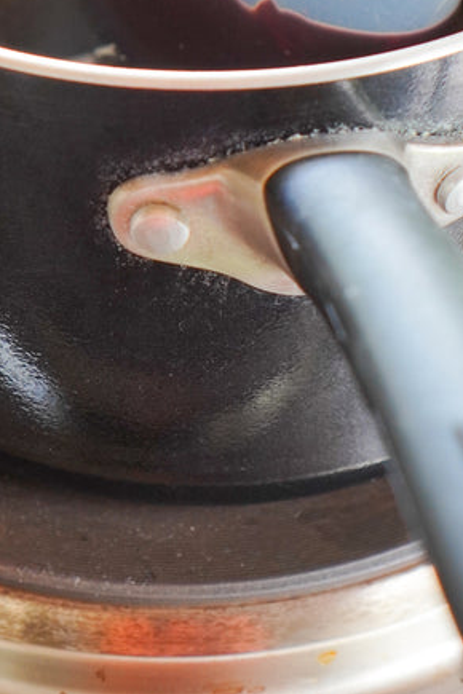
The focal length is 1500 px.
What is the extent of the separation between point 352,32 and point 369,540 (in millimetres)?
119

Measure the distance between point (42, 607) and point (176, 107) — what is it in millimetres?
143

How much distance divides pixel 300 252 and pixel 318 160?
0.02m

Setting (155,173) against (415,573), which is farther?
(415,573)

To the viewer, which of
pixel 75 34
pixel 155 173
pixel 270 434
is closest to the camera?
pixel 155 173

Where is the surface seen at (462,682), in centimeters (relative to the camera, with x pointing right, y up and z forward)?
(5, -8, 35)

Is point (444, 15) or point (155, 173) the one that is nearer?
point (155, 173)

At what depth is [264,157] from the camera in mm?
263

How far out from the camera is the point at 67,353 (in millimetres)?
305

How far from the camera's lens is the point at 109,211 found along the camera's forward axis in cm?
28

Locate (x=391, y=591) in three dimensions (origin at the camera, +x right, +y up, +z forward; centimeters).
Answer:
(4, -6, 36)

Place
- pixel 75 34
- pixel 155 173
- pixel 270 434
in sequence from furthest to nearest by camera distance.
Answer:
1. pixel 75 34
2. pixel 270 434
3. pixel 155 173

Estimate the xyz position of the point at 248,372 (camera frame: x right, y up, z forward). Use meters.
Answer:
(0.00, -0.01, 0.30)

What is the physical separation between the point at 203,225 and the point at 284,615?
0.12 m

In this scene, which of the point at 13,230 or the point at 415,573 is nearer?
the point at 13,230

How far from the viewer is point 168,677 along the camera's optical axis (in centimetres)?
35

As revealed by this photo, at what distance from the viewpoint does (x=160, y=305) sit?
291 mm

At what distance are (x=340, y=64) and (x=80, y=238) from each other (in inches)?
2.4

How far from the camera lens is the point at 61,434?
326 mm

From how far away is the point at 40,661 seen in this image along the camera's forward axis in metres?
0.35

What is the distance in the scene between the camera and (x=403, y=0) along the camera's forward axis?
0.34 meters

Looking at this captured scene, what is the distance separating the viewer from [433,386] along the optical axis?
215mm
